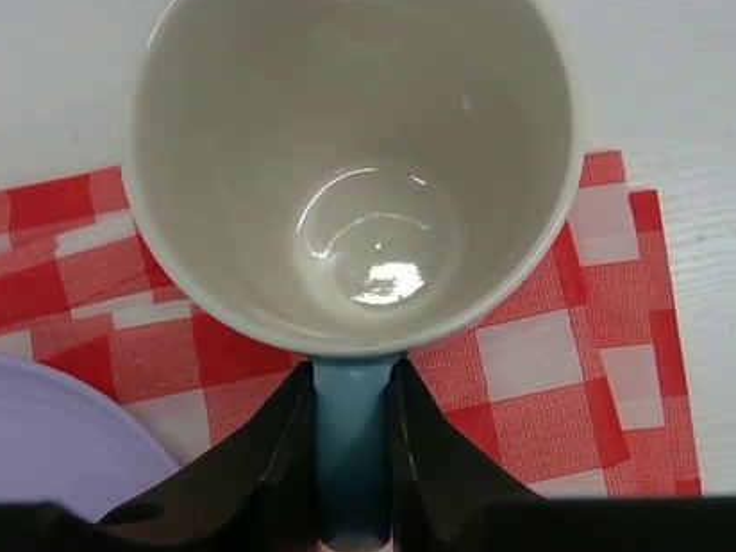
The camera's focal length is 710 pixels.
Please report the distance between the lens and pixel x=118, y=418. Give it in inches. Answer in JSON.
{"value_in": 9.5}
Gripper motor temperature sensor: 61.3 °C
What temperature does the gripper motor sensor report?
The gripper motor sensor reports 61.3 °C.
ok so pixel x=615, y=108 and the mug at x=352, y=120, which one is further away from the camera in this shot
Answer in JSON.
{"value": "pixel x=615, y=108"}
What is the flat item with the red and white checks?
It is a checkered cloth or napkin.
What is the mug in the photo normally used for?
It is normally used for drinking things like coffee or tea.
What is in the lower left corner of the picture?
It is a smooth, light purple object with a rounded edge, only partly in view.
